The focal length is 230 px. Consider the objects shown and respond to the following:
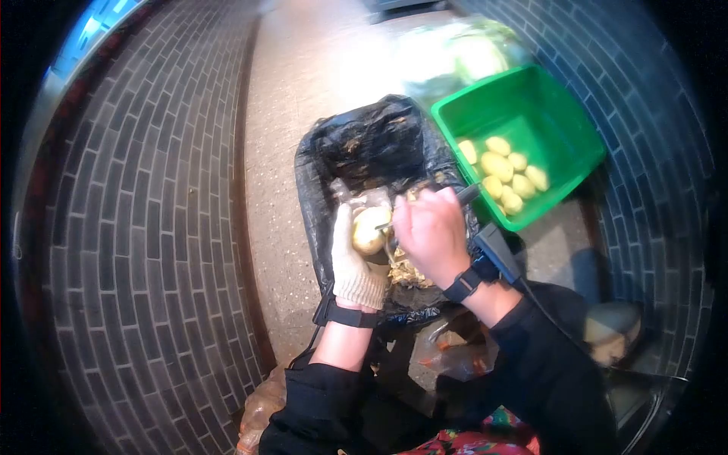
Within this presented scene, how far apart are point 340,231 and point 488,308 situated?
7.87 inches

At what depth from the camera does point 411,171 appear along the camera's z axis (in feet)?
2.48

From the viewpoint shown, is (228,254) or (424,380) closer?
(424,380)

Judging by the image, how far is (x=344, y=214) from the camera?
0.937 feet

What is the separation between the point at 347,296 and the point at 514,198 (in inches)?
25.08

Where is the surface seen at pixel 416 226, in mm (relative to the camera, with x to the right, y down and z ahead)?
(52, -4, 244)

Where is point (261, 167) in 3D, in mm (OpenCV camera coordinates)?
(-522, -312, 1036)

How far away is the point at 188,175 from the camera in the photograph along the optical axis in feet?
2.24

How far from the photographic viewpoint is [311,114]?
1002 millimetres

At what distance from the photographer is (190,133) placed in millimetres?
714

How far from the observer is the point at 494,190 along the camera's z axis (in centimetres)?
66.2

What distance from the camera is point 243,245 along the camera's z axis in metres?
0.96

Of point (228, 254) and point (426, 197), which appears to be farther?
point (228, 254)

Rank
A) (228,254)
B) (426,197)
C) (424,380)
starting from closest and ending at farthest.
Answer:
1. (426,197)
2. (424,380)
3. (228,254)

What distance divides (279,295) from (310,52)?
1.40 m

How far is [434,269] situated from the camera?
248 millimetres

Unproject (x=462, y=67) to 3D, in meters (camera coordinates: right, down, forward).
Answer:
(0.318, -0.542, 0.588)

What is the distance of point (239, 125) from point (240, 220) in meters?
0.57

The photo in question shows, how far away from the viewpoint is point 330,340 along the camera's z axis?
0.27 m

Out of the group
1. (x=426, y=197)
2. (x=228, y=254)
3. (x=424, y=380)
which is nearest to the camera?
(x=426, y=197)

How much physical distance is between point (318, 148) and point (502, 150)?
1.984 ft

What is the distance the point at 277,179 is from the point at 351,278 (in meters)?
0.87
